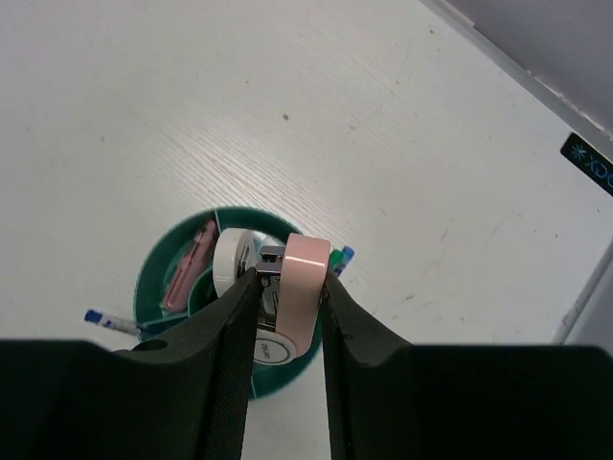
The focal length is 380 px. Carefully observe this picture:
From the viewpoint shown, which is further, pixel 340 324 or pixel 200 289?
pixel 200 289

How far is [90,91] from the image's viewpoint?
0.38 meters

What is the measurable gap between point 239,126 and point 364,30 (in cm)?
18.4

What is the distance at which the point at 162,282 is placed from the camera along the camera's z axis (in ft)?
1.04

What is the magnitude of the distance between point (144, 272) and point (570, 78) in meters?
0.52

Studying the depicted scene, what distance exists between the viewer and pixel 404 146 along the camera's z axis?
1.372 ft

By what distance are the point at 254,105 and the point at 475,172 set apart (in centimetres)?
25.9

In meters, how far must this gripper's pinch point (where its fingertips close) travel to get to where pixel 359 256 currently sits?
0.26

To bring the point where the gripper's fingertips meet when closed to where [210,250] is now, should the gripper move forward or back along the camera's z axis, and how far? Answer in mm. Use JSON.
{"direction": "forward", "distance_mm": 167}

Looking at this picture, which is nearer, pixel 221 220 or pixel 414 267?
pixel 221 220

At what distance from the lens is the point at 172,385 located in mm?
51

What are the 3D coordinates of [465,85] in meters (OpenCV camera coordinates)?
(0.186, -0.175, 0.435)

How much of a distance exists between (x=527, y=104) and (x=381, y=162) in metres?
0.20

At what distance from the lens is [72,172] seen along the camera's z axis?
36.8 cm

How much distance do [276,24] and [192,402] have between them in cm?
43.9

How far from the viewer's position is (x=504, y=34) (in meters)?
0.45

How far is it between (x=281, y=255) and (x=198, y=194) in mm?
266

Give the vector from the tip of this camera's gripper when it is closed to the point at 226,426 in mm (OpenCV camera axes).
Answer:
(-12, 26, -66)

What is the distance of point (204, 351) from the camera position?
2.81 inches

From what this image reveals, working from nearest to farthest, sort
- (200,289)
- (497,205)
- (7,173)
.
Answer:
(200,289) < (7,173) < (497,205)

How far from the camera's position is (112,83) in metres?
0.38

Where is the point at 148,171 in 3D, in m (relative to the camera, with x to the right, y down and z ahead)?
(-0.160, -0.065, 0.378)

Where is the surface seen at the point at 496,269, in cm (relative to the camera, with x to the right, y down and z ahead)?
(21.3, 3.8, 41.8)

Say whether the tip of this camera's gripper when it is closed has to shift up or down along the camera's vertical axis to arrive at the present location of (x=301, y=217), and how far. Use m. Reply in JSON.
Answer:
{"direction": "up", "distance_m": 0.036}

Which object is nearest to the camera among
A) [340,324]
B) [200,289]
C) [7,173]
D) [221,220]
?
[340,324]

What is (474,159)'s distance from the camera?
16.85 inches

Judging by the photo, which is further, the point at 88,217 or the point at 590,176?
the point at 590,176
